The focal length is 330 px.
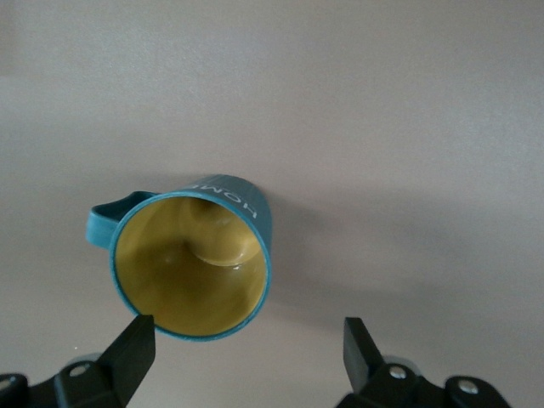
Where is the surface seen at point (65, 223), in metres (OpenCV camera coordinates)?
(-0.169, 0.014, 0.263)

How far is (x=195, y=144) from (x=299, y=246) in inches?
4.40

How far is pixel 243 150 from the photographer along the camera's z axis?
24.5cm

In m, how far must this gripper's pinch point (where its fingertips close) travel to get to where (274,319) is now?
0.115

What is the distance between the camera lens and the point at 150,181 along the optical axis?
9.96 inches

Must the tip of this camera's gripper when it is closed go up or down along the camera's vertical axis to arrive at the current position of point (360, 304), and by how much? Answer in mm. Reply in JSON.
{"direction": "down", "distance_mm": 21}

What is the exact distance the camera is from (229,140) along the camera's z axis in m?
0.244

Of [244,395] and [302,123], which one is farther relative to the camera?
[244,395]

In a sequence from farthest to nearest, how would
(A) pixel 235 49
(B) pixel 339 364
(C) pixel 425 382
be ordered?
(B) pixel 339 364 > (A) pixel 235 49 > (C) pixel 425 382

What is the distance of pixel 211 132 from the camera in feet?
0.798

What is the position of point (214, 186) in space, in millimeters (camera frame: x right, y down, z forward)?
(-34, -11, 188)

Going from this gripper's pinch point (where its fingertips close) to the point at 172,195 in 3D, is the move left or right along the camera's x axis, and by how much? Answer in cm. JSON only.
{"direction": "left", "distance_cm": 4.0}

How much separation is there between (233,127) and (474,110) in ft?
0.570

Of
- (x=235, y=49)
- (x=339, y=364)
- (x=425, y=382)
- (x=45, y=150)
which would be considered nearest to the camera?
(x=425, y=382)

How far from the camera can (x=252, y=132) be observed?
0.794 feet

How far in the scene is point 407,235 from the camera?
25.3 cm

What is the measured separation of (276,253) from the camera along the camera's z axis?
0.260 metres

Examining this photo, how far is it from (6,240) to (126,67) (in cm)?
17.4

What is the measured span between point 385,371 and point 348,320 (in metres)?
0.037

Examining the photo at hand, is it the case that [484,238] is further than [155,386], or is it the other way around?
[155,386]

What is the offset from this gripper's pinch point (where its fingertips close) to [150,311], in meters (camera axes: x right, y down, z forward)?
(-0.057, -0.001, 0.017)

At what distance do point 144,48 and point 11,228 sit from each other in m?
0.182

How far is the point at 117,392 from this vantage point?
0.114 meters

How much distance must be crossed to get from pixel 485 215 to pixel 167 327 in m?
0.237

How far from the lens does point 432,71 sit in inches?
8.99

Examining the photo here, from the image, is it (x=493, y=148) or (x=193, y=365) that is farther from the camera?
(x=193, y=365)

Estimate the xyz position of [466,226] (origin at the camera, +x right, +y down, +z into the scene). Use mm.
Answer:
(147, 16, 250)
